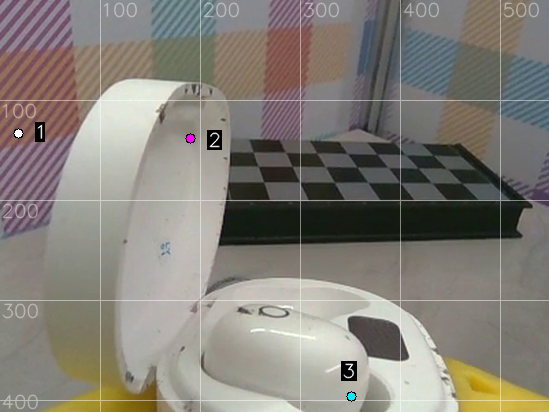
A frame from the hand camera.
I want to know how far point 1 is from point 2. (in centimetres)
Close to 47.8 centimeters.

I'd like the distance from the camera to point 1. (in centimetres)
It's roughly 51.3 centimeters from the lens.

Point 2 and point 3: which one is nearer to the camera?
It's point 3.

